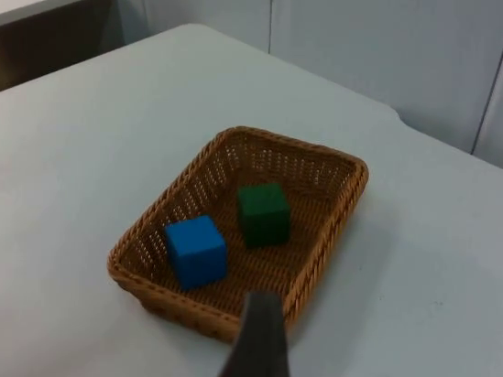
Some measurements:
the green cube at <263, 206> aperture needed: 5.6 centimeters
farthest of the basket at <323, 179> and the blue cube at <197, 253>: the basket
